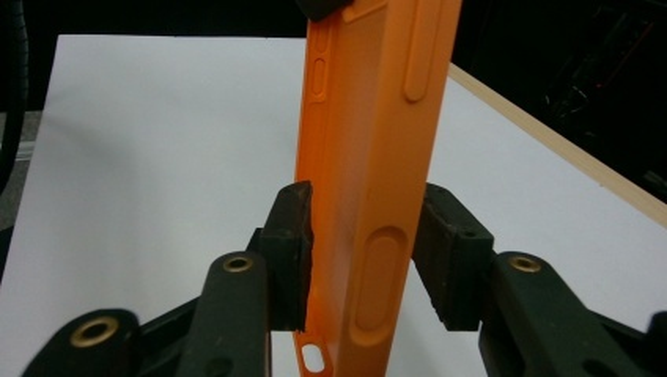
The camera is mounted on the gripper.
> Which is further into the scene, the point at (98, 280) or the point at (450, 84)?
point at (450, 84)
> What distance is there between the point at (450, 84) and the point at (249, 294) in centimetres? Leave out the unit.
50.8
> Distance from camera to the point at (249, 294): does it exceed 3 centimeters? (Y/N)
Y
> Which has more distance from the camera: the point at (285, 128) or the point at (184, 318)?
point at (285, 128)
